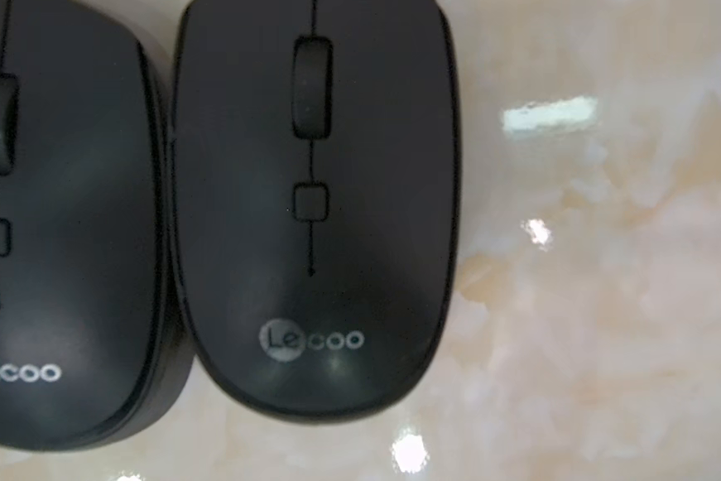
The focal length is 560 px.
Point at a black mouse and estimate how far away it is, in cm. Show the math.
Location: (314, 150)
Edge pixels: (172, 183), (459, 183)
Apparent size = 459 - 172 = 287 px
Actual size ~ 5.5 cm
Distance from the camera = focal length * actual size / apparent size = 560 * 5.5 / 287 = 10.7 cm
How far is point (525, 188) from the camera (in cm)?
13.3
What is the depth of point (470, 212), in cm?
13.4
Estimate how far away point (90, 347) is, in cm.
11.0
